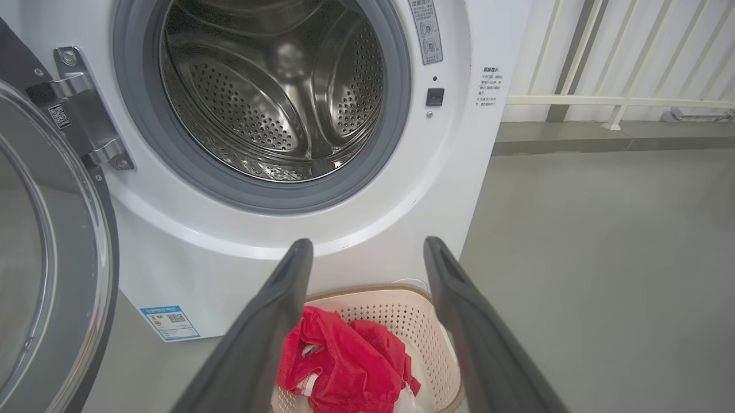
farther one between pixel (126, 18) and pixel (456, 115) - Pixel (456, 115).
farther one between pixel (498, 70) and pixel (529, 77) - Pixel (529, 77).
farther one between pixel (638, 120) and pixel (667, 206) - Pixel (638, 120).
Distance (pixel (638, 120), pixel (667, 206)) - 27.9 inches.
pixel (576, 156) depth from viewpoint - 46.1 inches.
